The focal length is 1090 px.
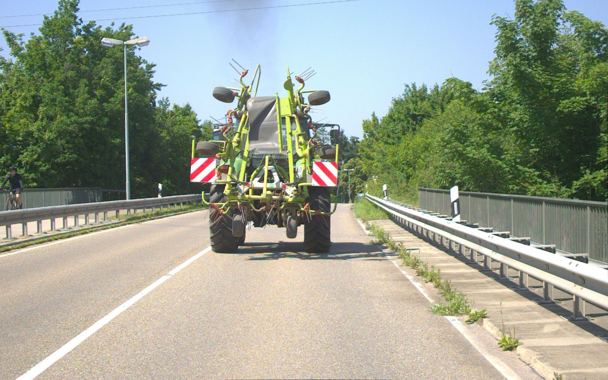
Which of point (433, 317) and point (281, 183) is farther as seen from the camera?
point (281, 183)

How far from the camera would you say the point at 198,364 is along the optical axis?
8815 mm

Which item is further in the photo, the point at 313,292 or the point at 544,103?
the point at 544,103

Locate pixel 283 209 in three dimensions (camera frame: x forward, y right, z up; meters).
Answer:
(20.45, -0.35, -0.43)

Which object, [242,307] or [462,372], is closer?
[462,372]

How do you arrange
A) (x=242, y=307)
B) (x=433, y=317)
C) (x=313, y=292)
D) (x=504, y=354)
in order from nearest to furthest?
(x=504, y=354)
(x=433, y=317)
(x=242, y=307)
(x=313, y=292)

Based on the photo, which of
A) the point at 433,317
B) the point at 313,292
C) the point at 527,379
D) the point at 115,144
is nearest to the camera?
the point at 527,379

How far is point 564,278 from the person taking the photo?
9.98 metres

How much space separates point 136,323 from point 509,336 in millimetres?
3819

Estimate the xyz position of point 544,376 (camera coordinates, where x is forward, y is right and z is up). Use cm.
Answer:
(813, 182, -142)

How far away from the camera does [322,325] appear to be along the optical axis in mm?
11083

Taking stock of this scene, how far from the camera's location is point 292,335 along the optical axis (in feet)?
34.1

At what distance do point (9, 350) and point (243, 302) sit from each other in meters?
3.93

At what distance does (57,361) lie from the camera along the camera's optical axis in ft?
29.4

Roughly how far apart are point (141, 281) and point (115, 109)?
3869 cm

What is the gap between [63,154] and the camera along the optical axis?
49.2 meters

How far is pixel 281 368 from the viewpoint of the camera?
8611 millimetres

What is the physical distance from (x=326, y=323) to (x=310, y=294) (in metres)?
2.61

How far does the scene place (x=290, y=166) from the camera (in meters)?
20.5

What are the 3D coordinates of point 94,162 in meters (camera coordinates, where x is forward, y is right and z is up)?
(51.63, -9.86, 1.13)

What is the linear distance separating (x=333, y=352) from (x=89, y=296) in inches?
203

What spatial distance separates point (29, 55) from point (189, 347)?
4621 centimetres

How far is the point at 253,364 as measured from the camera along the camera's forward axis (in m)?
8.83
